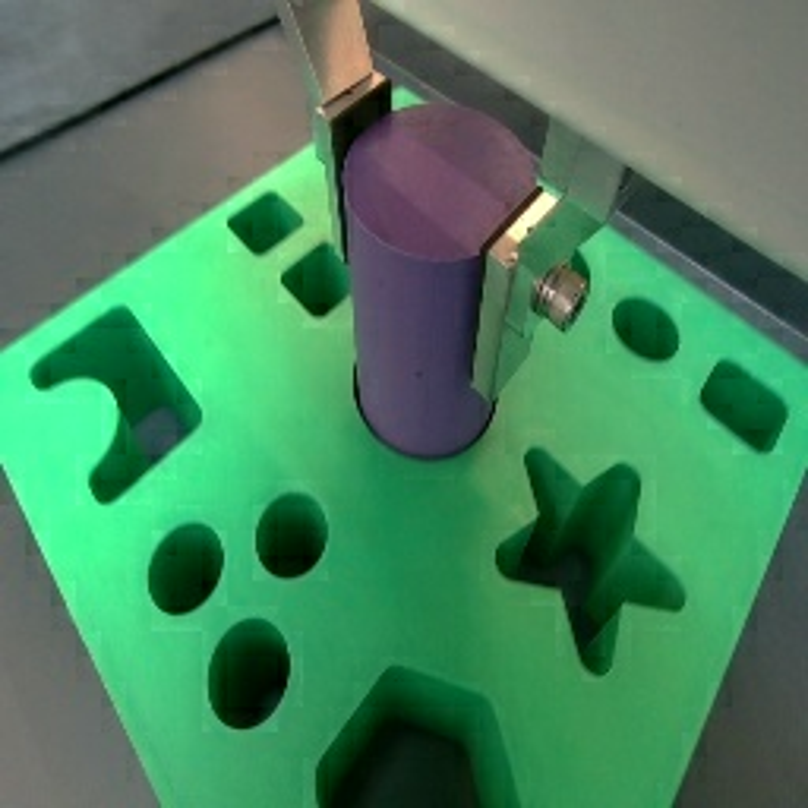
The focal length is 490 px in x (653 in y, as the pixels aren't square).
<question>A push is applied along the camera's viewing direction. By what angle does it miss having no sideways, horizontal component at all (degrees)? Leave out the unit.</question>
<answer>37</answer>
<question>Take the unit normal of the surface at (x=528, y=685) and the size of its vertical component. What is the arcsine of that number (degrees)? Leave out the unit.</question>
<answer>89</answer>
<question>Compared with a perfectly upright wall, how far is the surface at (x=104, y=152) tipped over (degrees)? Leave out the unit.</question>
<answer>90</answer>
